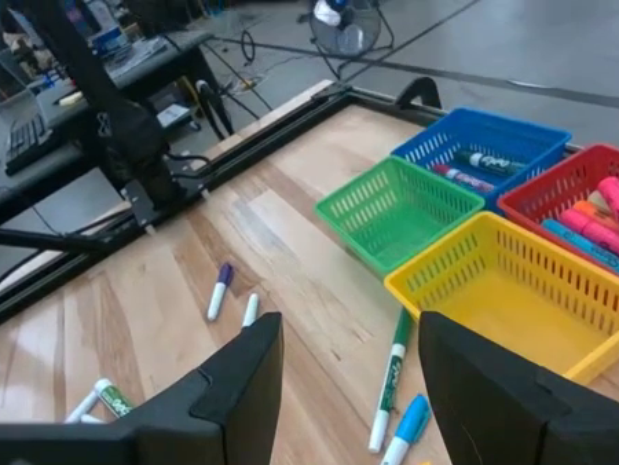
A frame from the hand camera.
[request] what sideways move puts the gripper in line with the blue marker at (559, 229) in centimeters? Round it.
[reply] 21 right
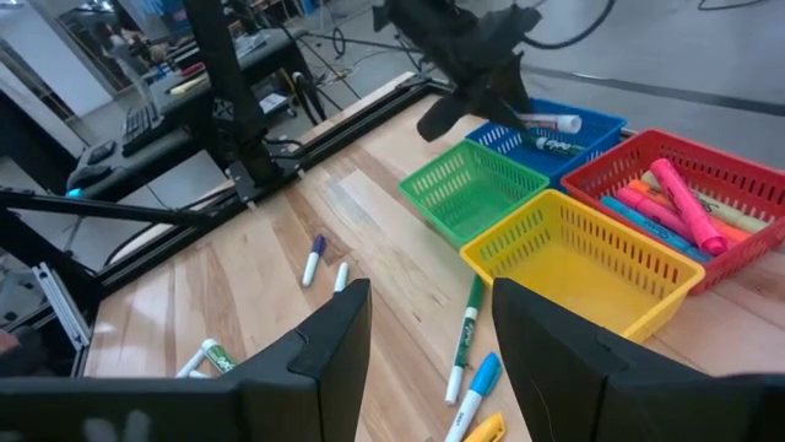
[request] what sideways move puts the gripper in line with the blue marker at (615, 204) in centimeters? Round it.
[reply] 21 right
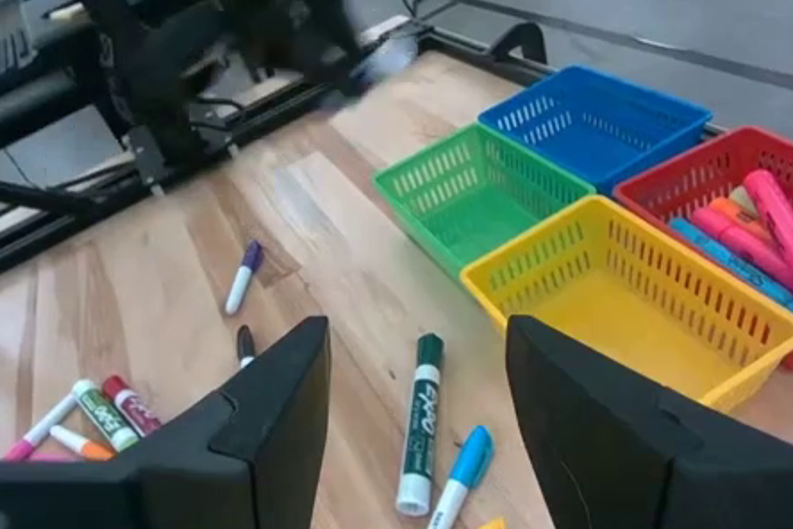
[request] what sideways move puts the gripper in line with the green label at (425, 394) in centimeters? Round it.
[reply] 3 right
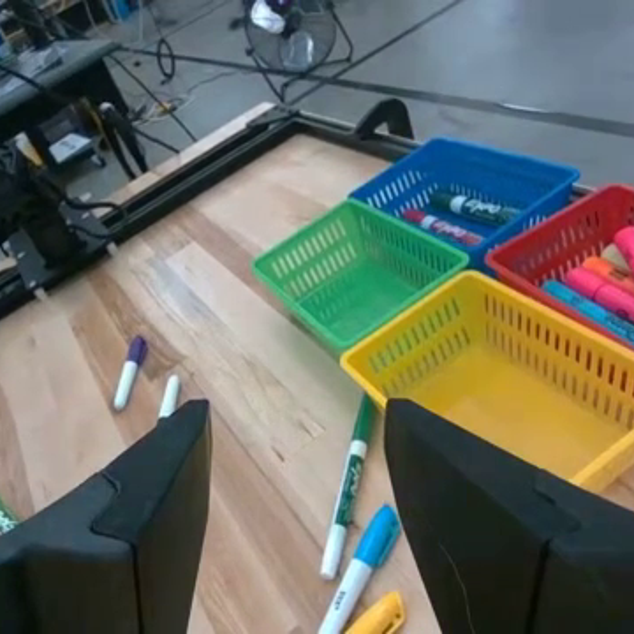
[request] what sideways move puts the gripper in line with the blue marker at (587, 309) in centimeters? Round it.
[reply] 21 right
